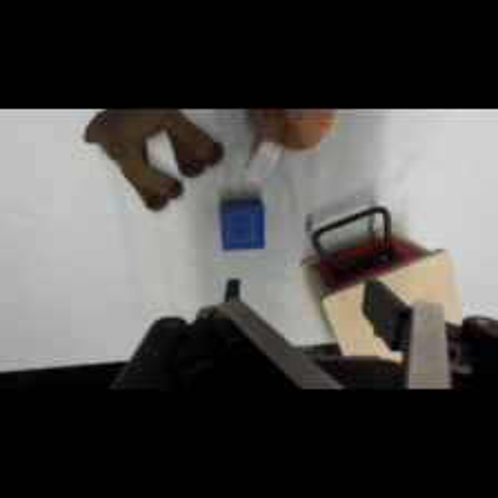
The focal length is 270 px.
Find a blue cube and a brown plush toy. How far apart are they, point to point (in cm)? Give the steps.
Blue cube: at (243, 223), depth ≈ 34.3 cm
Brown plush toy: at (134, 145), depth ≈ 30.6 cm
Gap in the image plane ≈ 15.0 cm
Depth gap = 34.3 − 30.6 = 3.7 cm
Distance = √(gap in the image plane² + depth gap²) = √(15.0² + 3.7²) = 15.4 cm
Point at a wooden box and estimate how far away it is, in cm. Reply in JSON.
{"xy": [430, 281], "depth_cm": 32.3}
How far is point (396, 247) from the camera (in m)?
0.36
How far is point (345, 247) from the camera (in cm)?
41.0
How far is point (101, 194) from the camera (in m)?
0.36
